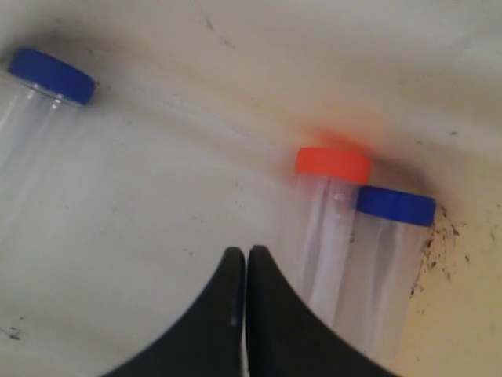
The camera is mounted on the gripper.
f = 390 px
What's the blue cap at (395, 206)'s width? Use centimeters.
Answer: 1.4 centimeters
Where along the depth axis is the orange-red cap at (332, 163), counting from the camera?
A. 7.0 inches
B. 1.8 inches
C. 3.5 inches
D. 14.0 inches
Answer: A
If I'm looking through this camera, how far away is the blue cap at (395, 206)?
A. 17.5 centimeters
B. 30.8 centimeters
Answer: A
